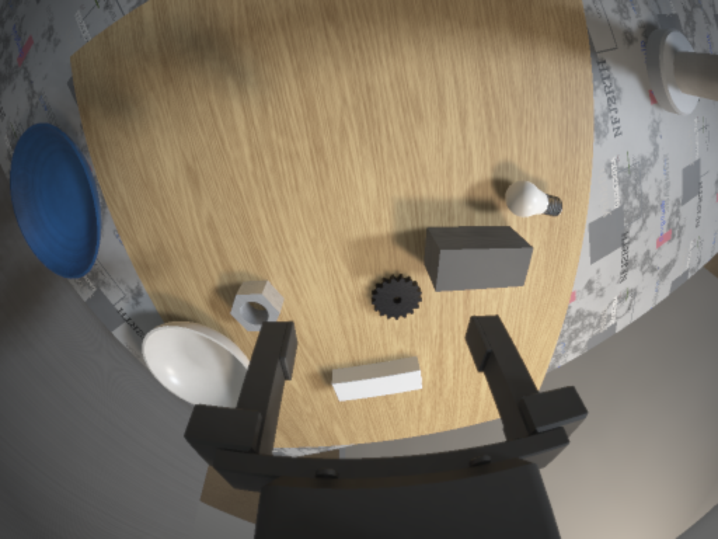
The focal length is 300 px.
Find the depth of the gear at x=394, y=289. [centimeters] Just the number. 24.4
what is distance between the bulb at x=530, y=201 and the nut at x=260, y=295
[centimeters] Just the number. 21.4
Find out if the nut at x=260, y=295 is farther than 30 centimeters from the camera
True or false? False
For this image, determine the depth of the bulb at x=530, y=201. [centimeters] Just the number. 18.6
